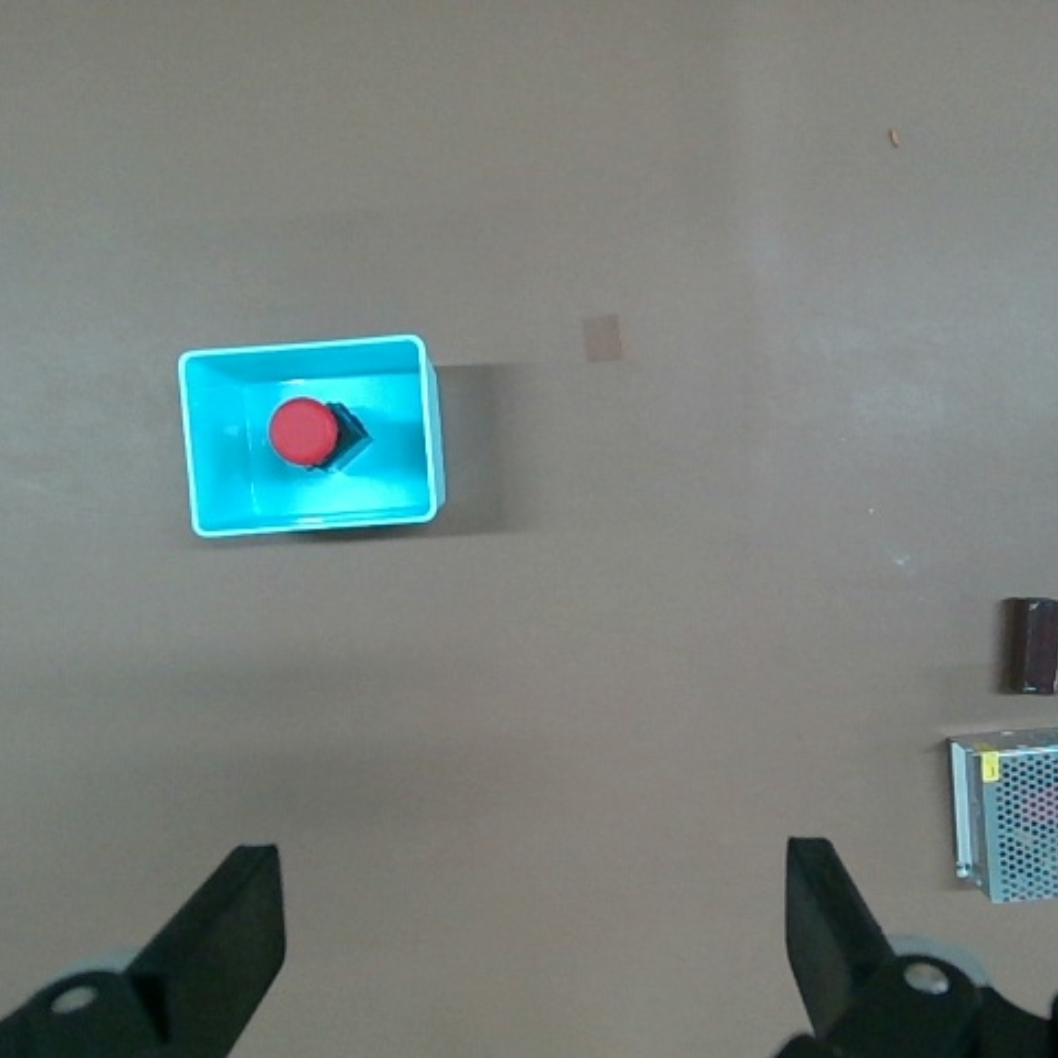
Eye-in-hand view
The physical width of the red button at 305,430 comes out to 0.04 metres.
